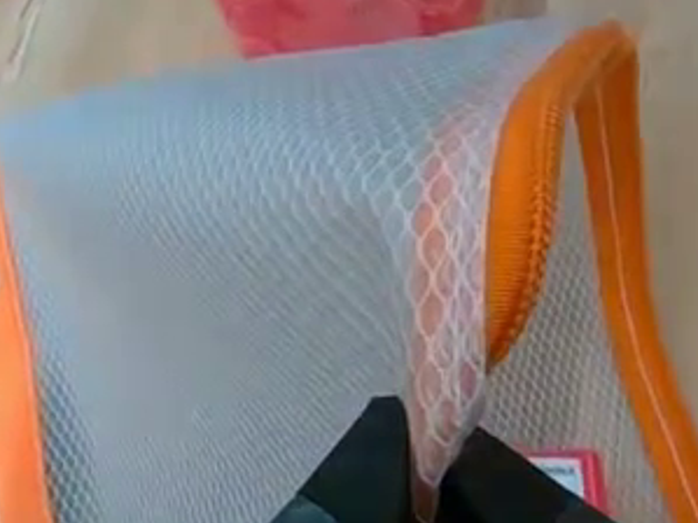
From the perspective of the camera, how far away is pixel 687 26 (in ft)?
1.05

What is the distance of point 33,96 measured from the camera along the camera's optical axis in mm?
378

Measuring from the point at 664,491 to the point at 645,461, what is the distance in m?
0.01

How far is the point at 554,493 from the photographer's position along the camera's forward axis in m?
0.07

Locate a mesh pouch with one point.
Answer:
(271, 321)

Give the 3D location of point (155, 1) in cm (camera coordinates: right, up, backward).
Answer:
(-9.8, 13.1, -38.8)

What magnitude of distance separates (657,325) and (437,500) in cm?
20.8

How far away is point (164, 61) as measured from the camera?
1.215ft

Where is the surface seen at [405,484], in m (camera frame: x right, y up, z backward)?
(0.006, -0.023, -0.078)

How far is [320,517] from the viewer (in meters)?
0.07

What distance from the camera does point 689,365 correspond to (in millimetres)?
260

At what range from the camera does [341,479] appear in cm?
7.6

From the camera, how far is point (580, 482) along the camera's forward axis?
24.4 cm
